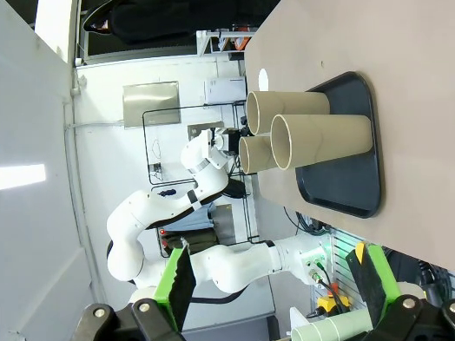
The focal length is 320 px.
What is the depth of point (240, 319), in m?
4.442
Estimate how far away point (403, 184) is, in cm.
45.6
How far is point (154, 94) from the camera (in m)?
4.087
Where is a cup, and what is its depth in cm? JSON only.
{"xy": [265, 105], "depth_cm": 57.1}
